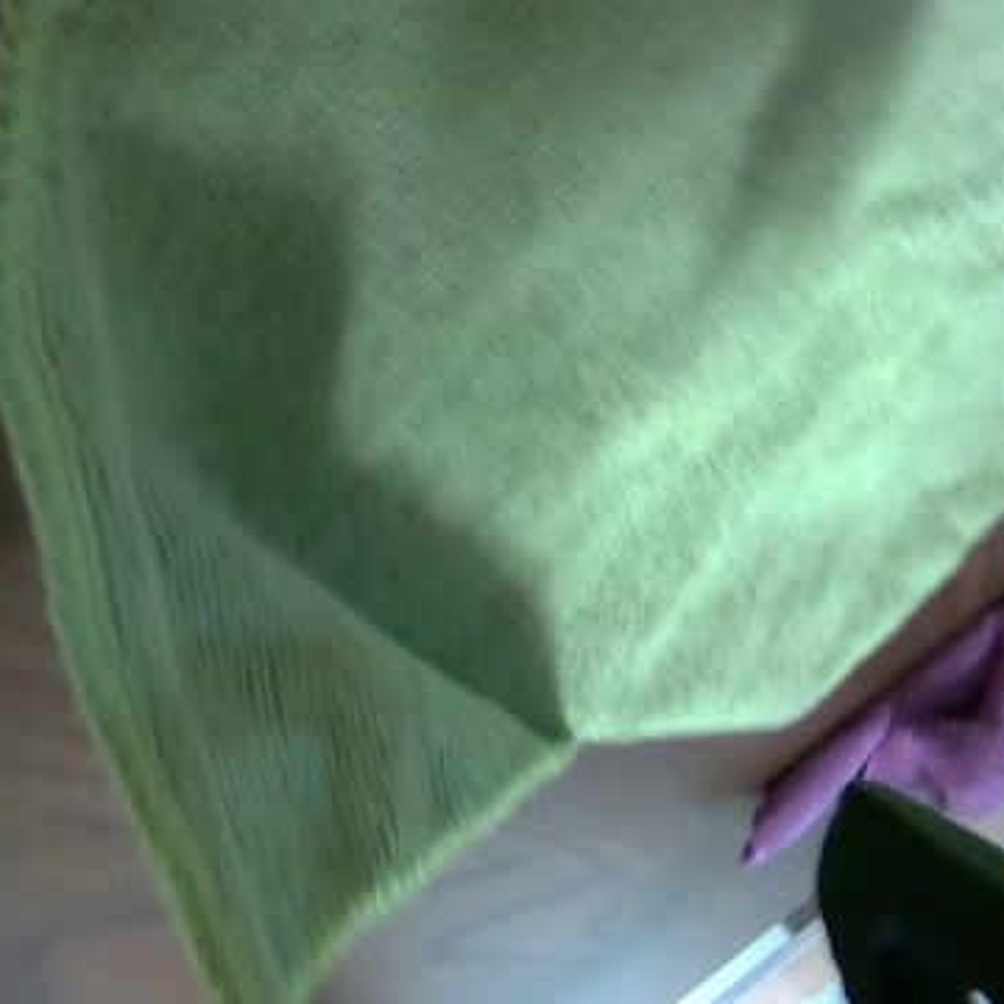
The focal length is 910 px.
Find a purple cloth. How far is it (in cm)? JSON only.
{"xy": [938, 740], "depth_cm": 40.6}
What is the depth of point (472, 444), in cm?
14.5
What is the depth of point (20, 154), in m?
0.084
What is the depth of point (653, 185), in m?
0.129
